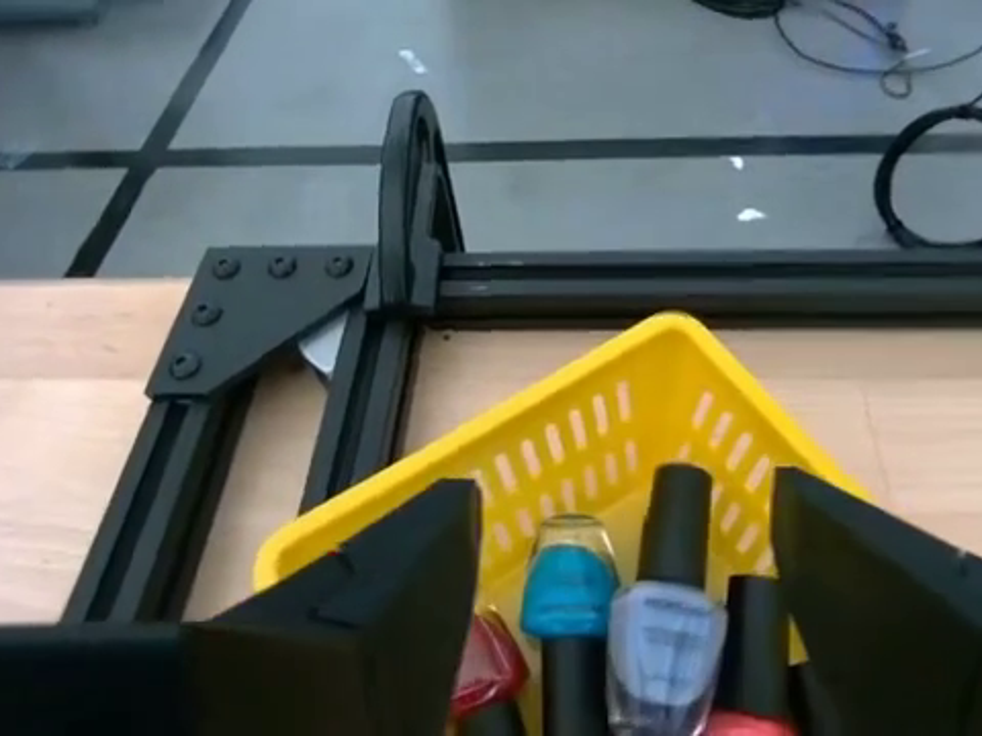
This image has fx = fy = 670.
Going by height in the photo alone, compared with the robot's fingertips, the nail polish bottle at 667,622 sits lower.
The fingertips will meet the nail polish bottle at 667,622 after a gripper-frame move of 1 in to the right, 2 in down and 1 in forward.
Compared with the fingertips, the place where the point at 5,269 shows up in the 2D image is higher.
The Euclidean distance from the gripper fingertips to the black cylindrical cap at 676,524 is 2 in.
